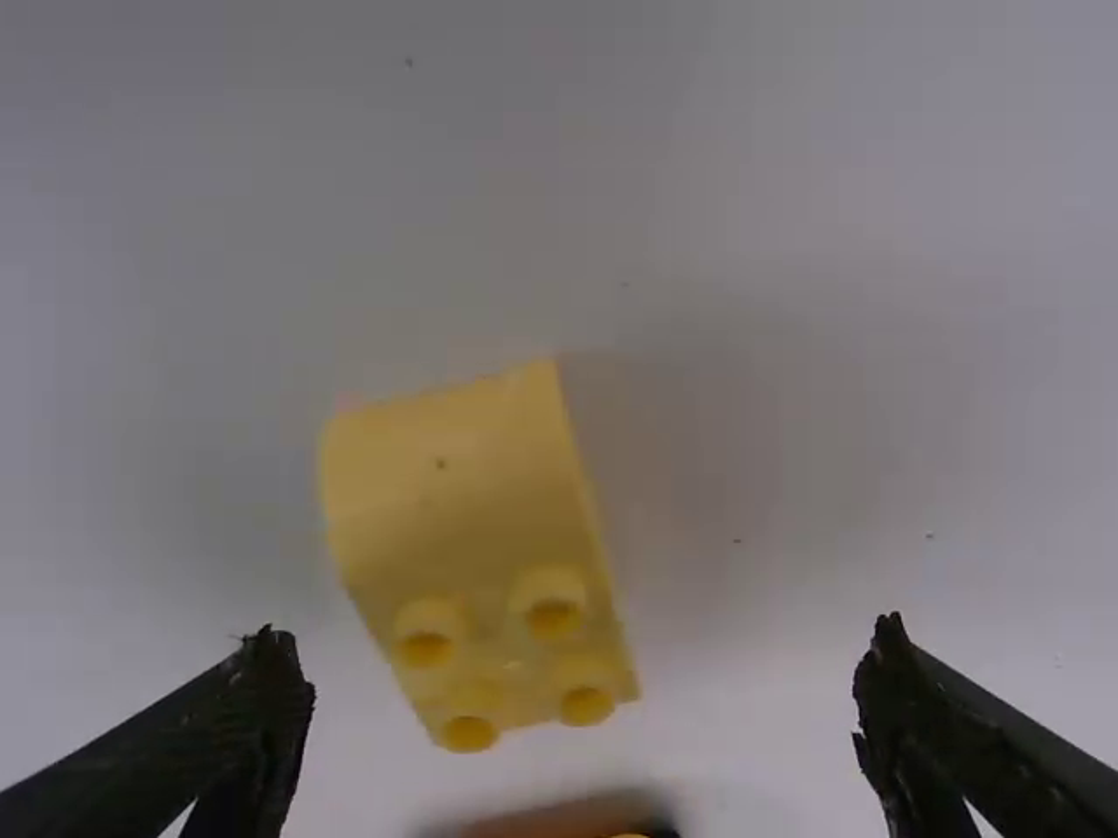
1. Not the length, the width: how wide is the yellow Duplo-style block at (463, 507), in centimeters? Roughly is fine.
3
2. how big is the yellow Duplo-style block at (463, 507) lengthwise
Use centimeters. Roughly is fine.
5
